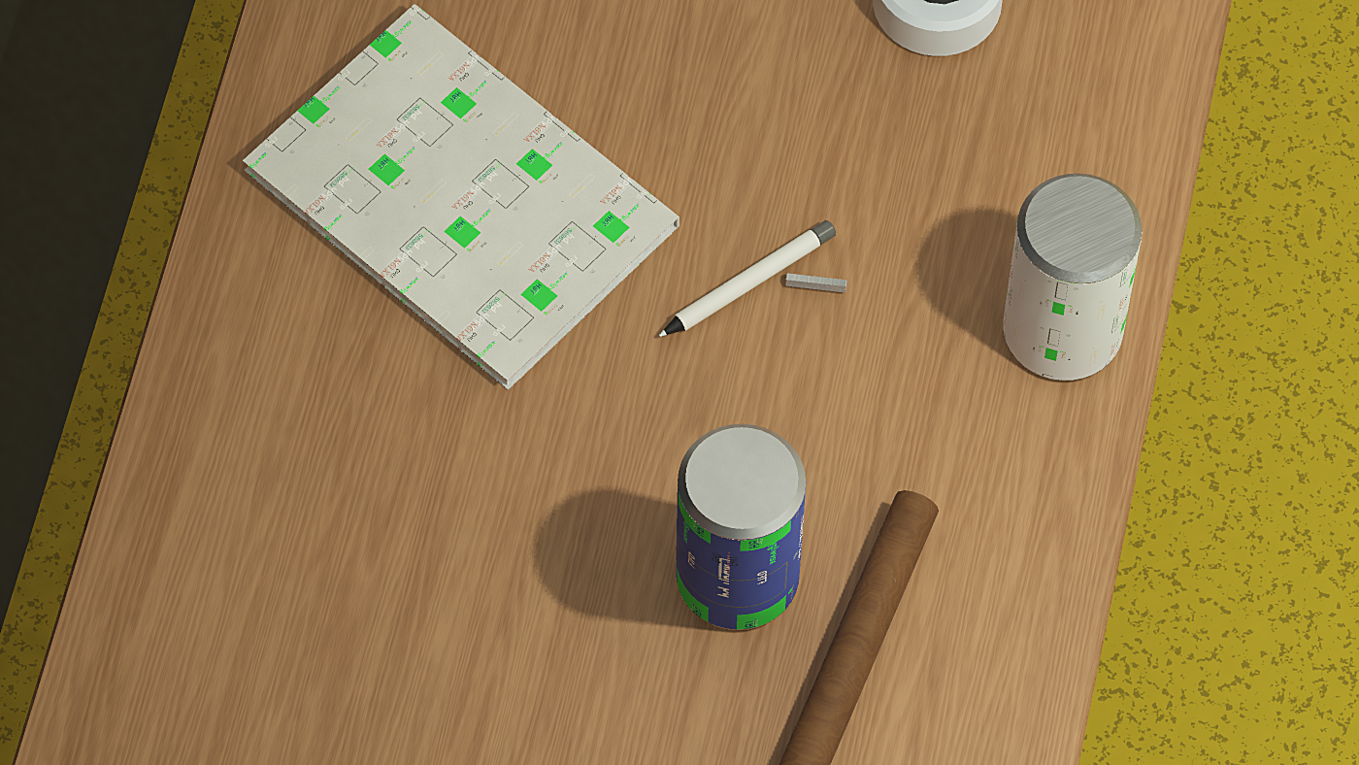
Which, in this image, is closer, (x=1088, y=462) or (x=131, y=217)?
(x=1088, y=462)

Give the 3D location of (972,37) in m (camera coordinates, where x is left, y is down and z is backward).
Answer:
(-0.164, -0.194, -2.839)

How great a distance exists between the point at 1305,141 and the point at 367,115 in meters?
0.96

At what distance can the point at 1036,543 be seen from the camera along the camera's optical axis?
2.71 metres

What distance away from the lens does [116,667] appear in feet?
8.79

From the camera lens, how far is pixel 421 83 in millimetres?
2828

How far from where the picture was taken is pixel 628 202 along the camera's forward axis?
2.79 m

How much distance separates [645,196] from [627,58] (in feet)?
0.32

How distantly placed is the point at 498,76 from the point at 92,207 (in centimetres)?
64.1

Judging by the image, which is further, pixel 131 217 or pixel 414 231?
pixel 131 217

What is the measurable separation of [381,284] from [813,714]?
0.35 metres

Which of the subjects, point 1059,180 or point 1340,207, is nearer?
point 1059,180

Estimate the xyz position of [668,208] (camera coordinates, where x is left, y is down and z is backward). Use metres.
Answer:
(0.006, -0.096, -2.794)

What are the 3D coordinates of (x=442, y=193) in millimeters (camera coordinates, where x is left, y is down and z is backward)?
(131, -105, -2796)

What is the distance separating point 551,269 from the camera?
2775 millimetres

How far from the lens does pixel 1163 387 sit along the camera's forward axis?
346.6cm

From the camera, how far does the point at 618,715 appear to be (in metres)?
2.67

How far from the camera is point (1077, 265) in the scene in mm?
2654

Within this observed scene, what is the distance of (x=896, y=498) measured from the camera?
8.874 feet

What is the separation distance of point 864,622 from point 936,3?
37.8 centimetres

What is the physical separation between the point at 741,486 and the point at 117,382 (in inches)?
37.96
